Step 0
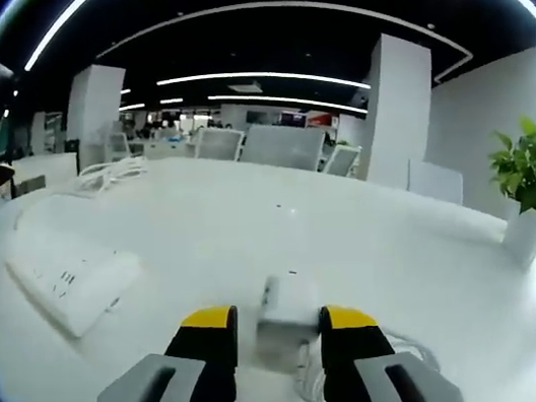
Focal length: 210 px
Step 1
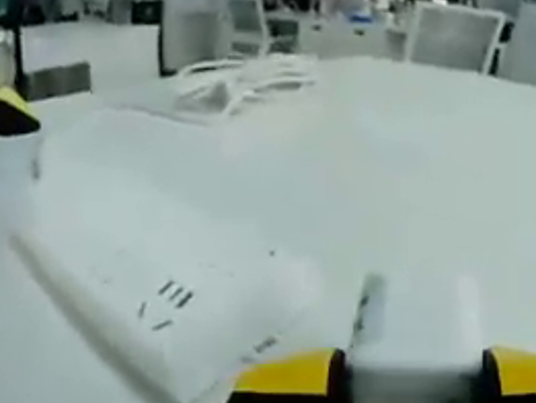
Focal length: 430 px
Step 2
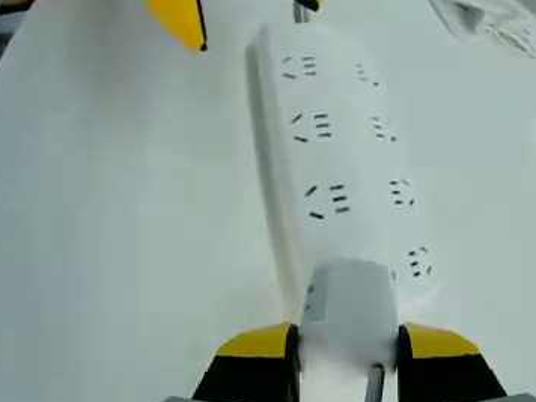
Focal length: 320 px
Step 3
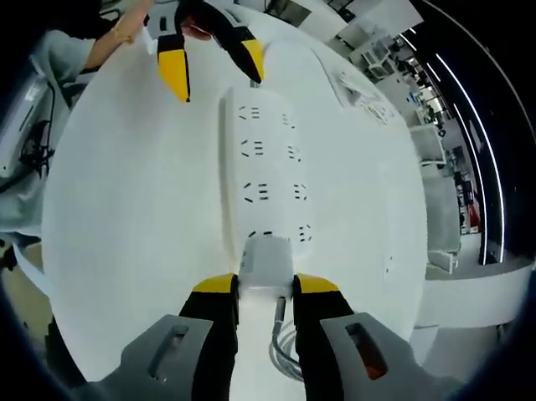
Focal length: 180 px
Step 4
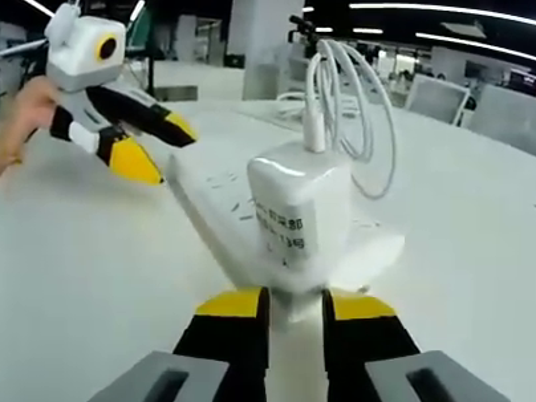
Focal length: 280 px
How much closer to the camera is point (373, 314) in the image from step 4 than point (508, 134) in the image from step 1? 39.5 centimeters
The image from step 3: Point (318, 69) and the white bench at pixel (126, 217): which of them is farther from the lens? point (318, 69)
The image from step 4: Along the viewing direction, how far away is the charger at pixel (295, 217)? ~10.9 centimeters
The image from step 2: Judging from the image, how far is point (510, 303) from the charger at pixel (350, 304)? ~22.7 centimeters
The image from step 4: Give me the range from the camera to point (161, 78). ~185.4 centimeters
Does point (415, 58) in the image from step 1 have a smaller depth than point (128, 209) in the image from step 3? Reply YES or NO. NO
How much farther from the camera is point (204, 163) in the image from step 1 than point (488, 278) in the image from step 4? 24.2 centimeters
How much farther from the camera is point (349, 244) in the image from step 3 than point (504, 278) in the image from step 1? 4.4 centimeters
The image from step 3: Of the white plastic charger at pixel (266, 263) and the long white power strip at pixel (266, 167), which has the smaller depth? the white plastic charger
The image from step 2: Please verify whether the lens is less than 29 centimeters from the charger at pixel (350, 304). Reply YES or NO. YES
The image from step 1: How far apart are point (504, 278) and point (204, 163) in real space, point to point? ~27.5 centimeters
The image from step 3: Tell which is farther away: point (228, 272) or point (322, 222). point (322, 222)
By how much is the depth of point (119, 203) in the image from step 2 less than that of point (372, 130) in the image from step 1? 32.4 centimeters
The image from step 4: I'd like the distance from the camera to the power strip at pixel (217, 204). ~19.3 centimeters
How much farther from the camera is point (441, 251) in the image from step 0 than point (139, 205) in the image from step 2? 10.9 centimeters
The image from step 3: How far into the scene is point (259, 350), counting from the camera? ~16.7 centimeters
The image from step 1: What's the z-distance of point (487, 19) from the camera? ~157.3 centimeters
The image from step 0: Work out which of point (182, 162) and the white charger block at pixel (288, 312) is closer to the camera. the white charger block at pixel (288, 312)
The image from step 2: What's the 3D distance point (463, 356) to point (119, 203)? ~17.9 centimeters
